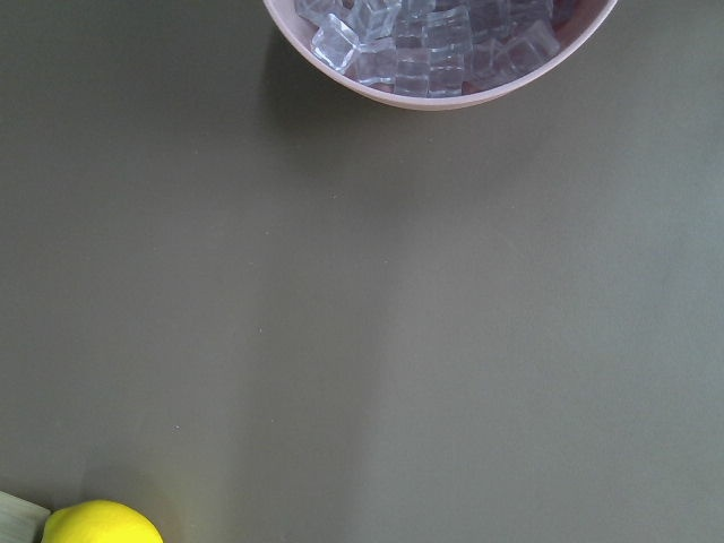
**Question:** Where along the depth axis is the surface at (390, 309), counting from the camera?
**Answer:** 36.4 cm from the camera.

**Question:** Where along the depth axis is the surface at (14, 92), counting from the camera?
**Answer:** 39.0 cm from the camera.

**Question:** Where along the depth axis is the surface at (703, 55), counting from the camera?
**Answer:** 33.6 cm from the camera.

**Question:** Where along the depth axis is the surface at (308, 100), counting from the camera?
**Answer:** 36.6 cm from the camera.

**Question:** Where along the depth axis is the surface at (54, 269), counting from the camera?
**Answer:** 39.1 cm from the camera.

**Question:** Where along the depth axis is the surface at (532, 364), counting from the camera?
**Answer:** 35.4 cm from the camera.

